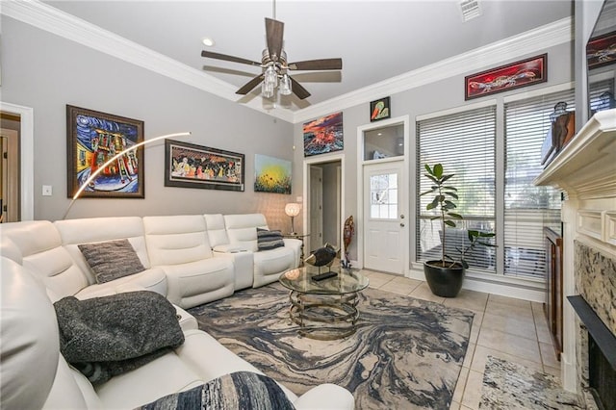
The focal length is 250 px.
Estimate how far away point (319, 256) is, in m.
2.44
